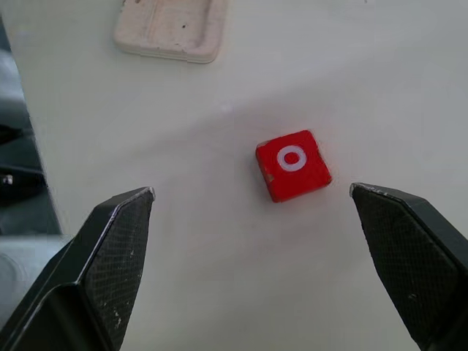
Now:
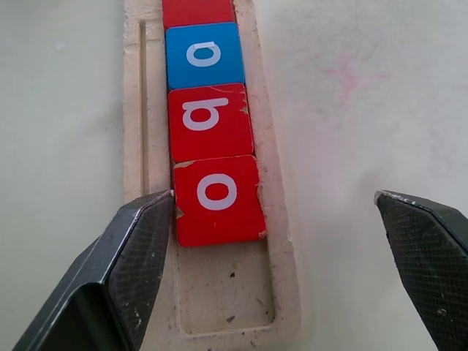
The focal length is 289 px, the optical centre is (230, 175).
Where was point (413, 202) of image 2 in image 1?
on the gripper
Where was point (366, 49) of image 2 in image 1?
out of view
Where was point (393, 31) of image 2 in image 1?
out of view
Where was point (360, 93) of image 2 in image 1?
out of view
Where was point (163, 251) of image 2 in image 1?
on the gripper
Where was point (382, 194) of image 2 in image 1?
on the gripper
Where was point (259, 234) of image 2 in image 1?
moved
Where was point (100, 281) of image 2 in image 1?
on the gripper
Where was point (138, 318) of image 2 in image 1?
on the gripper
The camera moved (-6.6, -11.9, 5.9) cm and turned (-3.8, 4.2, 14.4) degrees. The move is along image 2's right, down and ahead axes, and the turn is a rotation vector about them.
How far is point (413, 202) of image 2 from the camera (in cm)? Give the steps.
Match in image 1: it moves with the camera, so can't triangulate
Depth by eye ≈ 7.9 cm
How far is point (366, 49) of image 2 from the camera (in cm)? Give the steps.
Match in image 1: out of view, so can't triangulate
Depth by eye ≈ 13.5 cm
